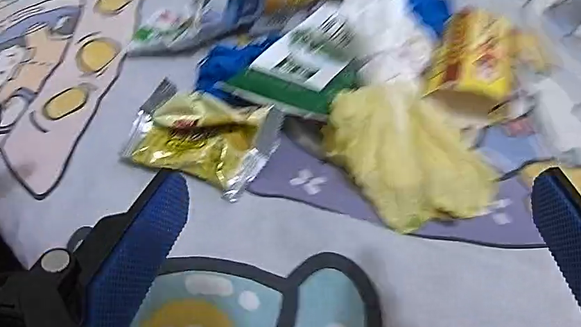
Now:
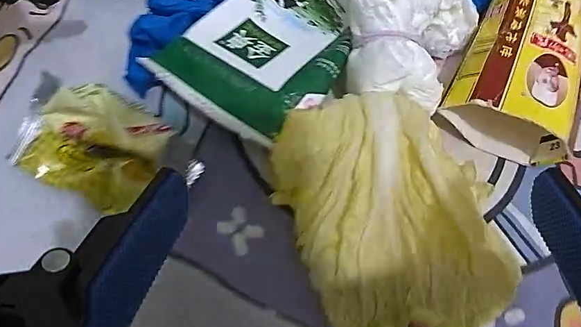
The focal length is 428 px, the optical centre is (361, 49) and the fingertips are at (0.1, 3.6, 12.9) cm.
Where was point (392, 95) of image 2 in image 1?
[393, 85]
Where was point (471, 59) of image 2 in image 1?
[436, 67]
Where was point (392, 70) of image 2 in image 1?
[390, 71]
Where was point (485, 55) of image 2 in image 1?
[445, 63]
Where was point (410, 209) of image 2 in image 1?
[421, 145]
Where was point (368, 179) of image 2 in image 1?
[390, 130]
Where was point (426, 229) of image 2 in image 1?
[433, 156]
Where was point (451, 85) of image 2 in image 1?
[427, 81]
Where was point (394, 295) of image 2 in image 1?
[421, 195]
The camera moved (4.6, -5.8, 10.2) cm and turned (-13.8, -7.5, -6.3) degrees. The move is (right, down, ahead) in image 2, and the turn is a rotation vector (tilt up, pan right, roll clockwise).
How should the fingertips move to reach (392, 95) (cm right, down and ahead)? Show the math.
Same point in image 1: (393, 85)
Lens distortion: small
With the camera's turn undone = (393, 85) rotated by (13.8, 7.5, 6.3) degrees = (452, -12)
Disparity in y = -12 - 95 = -107 px
Pixels from centre = -12 - 49 = -61 px
Depth = (focal length * move down - pixels from centre * move ahead) / disparity = (428 * (-5.8) - (-61) * 10.2) / (-107) = (-2482.4 - (-622.2)) / (-107) = -1860.2 / (-107) = 17.4 cm
Right of the camera = (x - centre x) * depth / focal length = (392 - 361) * 17.4 / 428 = 1.3 cm
Down from the camera = (y - centre y) * depth / focal length = (95 - 49) * 17.4 / 428 = 1.9 cm
Offset = (right, down, depth) - fingertips = (1.3, 1.9, 17.4) - (0.1, 3.6, 12.9) = (1.2, -1.7, 4.5) cm
Between the fingers? no
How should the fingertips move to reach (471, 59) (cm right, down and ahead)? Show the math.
Same point in image 1: (436, 67)
Lens distortion: small
With the camera's turn undone = (436, 67) rotated by (13.8, 7.5, 6.3) degrees = (501, -26)
Disparity in y = -26 - 59 = -85 px
Pixels from centre = -26 - 49 = -75 px
Depth = (focal length * move down - pixels from centre * move ahead) / disparity = (428 * (-5.8) - (-75) * 10.2) / (-85) = (-2482.4 - (-765)) / (-85) = -1717.4 / (-85) = 20.2 cm
Right of the camera = (x - centre x) * depth / focal length = (471 - 361) * 20.2 / 428 = 5.2 cm
Down from the camera = (y - centre y) * depth / focal length = (59 - 49) * 20.2 / 428 = 0.5 cm
Offset = (right, down, depth) - fingertips = (5.2, 0.5, 20.2) - (0.1, 3.6, 12.9) = (5.1, -3.1, 7.3) cm
Between the fingers? no
